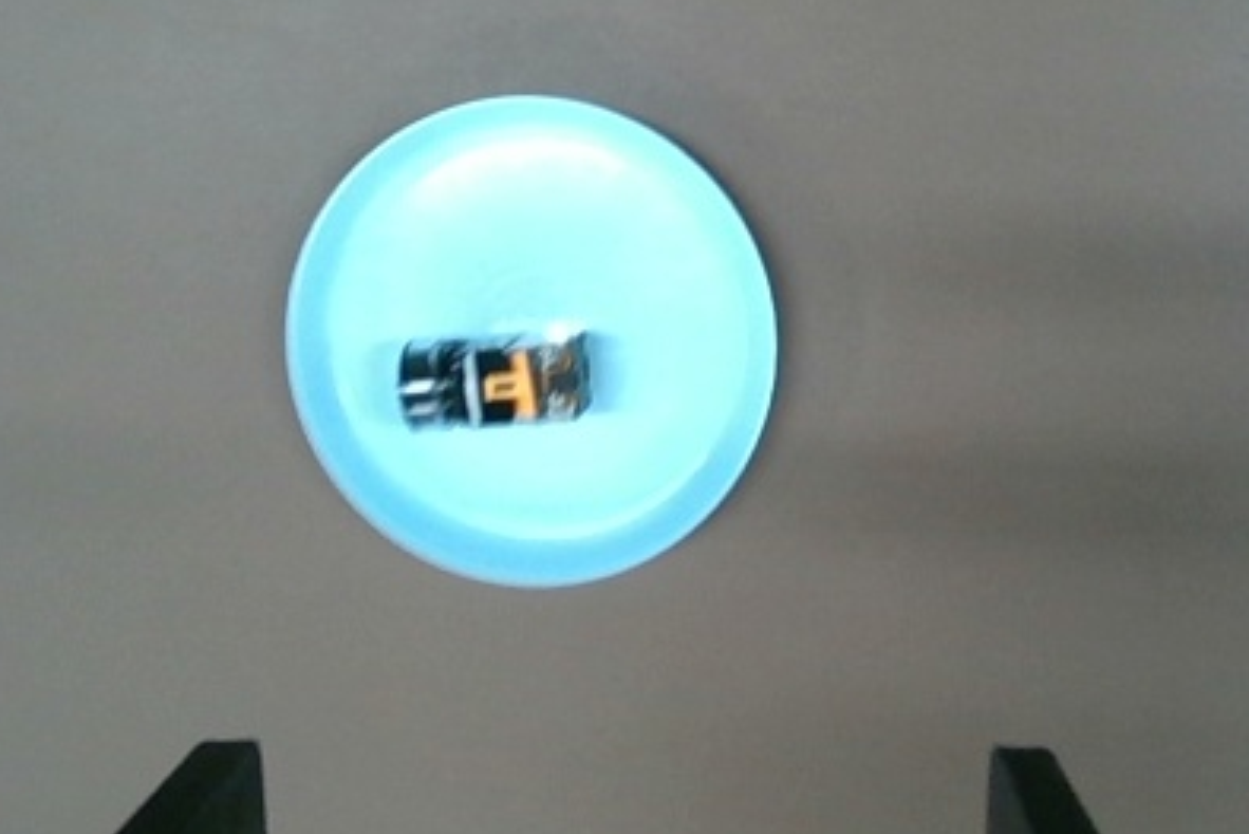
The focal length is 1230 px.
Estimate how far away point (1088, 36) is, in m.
0.452
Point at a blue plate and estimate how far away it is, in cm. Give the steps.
Pixel: (515, 217)
Endpoints: (286, 342), (775, 342)
Size in pixels = 775 - 286 = 489 px
Physical size ~ 18.5 cm
Distance from the camera = focal length * physical size / size in pixels = 1230 * 18.5 / 489 = 46.5 cm
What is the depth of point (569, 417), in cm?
45.3
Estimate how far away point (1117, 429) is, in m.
0.474
